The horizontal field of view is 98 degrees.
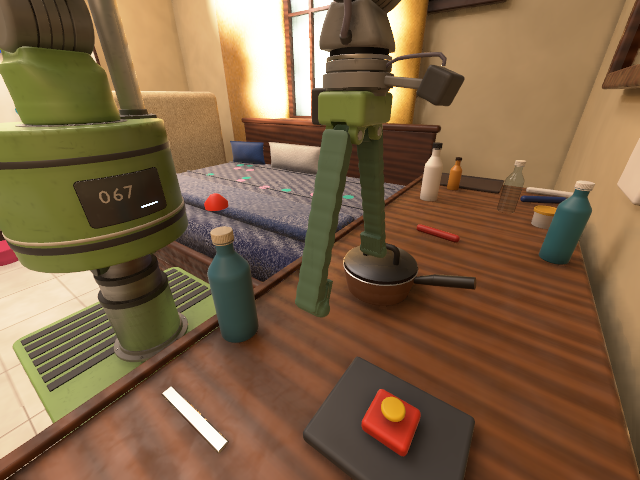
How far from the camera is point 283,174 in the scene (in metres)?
2.27

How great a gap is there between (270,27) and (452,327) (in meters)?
2.93

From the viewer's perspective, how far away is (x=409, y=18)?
186.1 centimetres

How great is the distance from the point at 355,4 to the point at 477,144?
216.9 centimetres

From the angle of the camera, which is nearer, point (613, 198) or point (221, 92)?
point (613, 198)

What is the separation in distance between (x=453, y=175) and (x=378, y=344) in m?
0.99

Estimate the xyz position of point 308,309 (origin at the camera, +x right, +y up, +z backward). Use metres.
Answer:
(-0.013, -0.076, -0.305)

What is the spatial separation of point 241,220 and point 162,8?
3399mm

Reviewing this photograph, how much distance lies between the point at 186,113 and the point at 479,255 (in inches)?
107.63

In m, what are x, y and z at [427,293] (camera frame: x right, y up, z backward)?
(0.230, -0.114, -0.593)

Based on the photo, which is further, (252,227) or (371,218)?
(252,227)

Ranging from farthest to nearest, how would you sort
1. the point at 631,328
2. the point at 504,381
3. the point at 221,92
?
1. the point at 221,92
2. the point at 631,328
3. the point at 504,381

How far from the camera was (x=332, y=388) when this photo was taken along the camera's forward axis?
40.2 cm

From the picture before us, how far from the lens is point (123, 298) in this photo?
696 mm

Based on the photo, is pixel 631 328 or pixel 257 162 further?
pixel 257 162

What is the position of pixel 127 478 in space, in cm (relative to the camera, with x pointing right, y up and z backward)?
(-21.4, -26.5, -30.9)

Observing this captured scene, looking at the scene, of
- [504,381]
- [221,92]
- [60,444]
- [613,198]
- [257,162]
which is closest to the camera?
[60,444]

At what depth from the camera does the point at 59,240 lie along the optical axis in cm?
51.0

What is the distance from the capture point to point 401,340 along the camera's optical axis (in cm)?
48.0

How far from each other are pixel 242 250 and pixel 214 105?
2174 mm

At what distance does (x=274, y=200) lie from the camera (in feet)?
4.96

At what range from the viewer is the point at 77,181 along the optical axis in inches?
19.00

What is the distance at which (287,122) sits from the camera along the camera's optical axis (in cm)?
255.8
